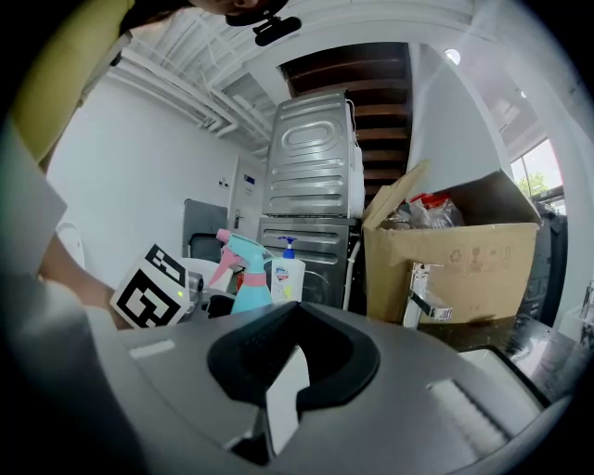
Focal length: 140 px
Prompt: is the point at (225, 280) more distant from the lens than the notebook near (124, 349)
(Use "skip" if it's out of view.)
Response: skip

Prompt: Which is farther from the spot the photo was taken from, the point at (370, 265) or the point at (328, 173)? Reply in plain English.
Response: Of the point at (370, 265) and the point at (328, 173), the one farther from the camera is the point at (328, 173).

